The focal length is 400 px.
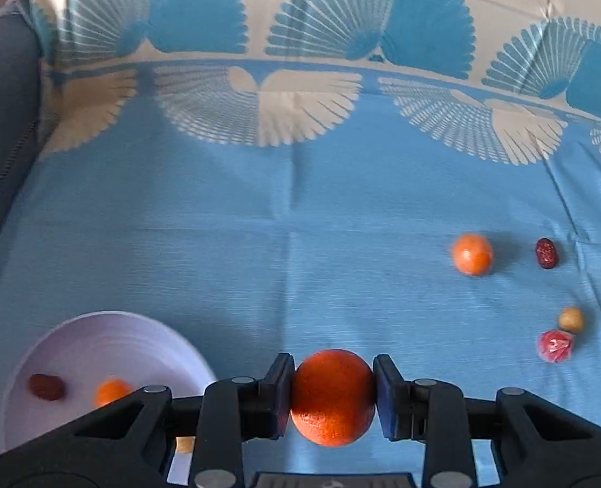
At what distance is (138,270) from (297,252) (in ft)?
0.487

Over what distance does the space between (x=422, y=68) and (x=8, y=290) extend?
0.564 m

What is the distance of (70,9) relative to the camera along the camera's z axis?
0.399 metres

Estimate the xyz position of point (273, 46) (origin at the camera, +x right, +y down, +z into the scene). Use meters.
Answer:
(-0.039, -0.255, 0.476)

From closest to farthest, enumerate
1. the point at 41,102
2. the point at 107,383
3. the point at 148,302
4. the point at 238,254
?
the point at 107,383, the point at 148,302, the point at 238,254, the point at 41,102

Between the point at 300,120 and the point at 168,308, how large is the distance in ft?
0.862

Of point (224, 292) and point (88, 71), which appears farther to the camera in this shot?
point (88, 71)

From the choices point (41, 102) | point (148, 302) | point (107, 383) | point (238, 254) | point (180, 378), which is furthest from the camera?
point (41, 102)

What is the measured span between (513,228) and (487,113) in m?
0.191

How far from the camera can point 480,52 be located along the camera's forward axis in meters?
0.467

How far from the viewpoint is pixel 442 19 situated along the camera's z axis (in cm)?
44.0

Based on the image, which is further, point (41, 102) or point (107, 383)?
point (41, 102)

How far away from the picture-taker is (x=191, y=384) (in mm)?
281

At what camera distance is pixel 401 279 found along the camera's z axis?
0.349m

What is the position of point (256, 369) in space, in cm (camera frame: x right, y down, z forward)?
(-3.6, 9.8, 30.4)

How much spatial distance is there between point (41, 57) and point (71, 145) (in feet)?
0.486

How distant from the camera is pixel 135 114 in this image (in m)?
0.469

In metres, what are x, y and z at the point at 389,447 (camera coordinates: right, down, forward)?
(0.064, 0.151, 0.266)

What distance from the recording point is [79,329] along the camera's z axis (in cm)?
29.3

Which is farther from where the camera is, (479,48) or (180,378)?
(479,48)

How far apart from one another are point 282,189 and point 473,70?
1.081 feet

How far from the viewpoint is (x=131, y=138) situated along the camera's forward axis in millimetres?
447

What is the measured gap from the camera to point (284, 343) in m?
0.317
